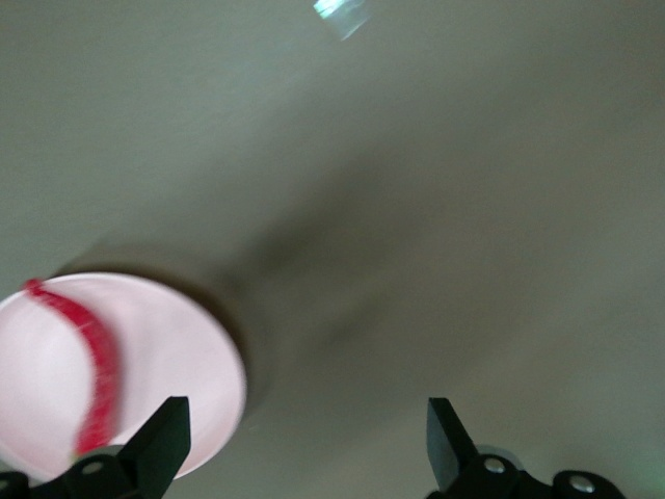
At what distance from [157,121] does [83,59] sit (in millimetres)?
56

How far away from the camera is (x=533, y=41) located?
0.286 m

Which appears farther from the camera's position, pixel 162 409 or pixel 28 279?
pixel 28 279

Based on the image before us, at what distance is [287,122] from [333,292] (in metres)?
0.137

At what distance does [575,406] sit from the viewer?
40.1 cm

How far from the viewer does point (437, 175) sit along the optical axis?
309 mm

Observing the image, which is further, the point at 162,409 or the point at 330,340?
the point at 330,340

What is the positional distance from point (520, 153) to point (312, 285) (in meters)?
0.193

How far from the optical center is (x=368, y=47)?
275 mm

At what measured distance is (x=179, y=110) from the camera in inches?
10.81

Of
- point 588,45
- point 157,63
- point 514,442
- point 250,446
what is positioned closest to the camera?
point 157,63

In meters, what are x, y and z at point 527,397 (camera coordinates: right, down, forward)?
(0.187, 0.140, 0.390)

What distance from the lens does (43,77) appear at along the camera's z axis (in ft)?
0.851

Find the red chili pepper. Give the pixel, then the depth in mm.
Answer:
(99, 364), 305 mm

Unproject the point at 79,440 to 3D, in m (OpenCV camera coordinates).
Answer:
(-0.210, 0.153, 0.328)

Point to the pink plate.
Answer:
(178,343)

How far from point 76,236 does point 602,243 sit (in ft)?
1.390

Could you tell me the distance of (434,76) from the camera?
0.286m

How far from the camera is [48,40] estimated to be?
0.253 meters
